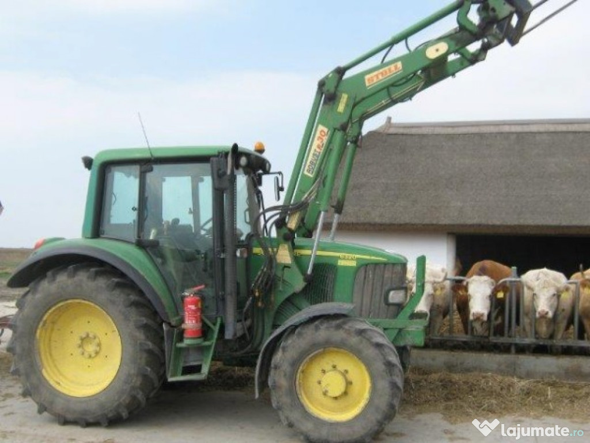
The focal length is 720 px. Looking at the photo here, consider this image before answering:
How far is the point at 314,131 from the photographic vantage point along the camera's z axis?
7148 millimetres

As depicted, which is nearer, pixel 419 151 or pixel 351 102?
pixel 351 102

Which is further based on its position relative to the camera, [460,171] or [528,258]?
[528,258]

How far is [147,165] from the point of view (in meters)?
6.49

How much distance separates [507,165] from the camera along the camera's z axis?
1783 cm

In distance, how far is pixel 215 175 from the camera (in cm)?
620

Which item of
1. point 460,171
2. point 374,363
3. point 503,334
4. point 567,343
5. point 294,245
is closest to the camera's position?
point 374,363

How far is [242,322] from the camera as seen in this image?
6.45 meters

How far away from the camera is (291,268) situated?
6.62 meters

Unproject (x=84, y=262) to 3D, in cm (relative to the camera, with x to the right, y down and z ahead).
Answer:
(-188, 37, 646)

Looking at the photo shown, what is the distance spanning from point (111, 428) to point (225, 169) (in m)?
2.43

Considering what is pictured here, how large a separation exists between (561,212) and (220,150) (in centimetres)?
1139

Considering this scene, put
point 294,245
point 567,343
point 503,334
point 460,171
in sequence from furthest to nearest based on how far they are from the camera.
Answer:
point 460,171 > point 503,334 > point 567,343 > point 294,245

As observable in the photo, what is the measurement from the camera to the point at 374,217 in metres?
16.4

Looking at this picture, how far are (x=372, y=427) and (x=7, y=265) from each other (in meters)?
34.6

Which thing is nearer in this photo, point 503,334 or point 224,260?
point 224,260

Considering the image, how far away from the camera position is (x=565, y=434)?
6086mm

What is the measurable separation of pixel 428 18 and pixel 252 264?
285cm

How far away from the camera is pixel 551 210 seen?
1588 centimetres

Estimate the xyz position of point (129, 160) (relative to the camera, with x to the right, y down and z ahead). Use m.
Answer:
(-1.50, -0.56, 6.56)

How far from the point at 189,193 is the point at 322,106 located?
1621 mm

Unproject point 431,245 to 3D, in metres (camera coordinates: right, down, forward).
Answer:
(3.11, 0.54, 16.45)

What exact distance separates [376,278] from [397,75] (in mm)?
1917
